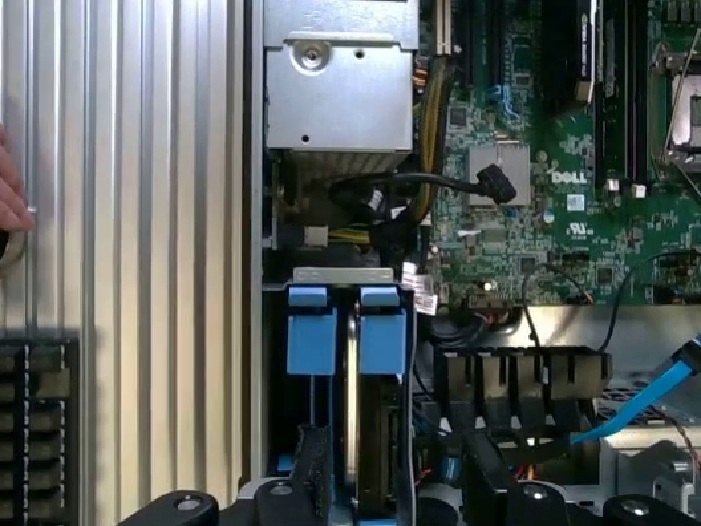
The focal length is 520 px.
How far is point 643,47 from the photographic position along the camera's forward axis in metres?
0.37

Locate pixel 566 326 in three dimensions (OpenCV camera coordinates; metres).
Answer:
(0.165, 0.048, 0.399)

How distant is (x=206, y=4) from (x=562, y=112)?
0.876 feet

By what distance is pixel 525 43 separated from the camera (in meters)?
0.38

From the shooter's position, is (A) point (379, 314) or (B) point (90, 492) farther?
(B) point (90, 492)

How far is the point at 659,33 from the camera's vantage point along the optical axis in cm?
37.9

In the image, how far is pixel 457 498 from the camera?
28.5 centimetres

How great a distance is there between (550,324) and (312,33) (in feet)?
0.94

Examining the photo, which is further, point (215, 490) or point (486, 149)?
point (215, 490)

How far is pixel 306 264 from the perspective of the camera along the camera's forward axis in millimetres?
281

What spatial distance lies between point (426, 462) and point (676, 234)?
0.851 feet

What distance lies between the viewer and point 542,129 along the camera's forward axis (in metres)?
0.38

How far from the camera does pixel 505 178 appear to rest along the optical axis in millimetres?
314

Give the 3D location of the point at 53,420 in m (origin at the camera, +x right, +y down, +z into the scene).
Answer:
(-0.200, 0.106, 0.352)

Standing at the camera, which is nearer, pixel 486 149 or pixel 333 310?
pixel 333 310

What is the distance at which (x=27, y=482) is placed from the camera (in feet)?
1.15

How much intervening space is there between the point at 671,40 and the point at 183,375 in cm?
44.1
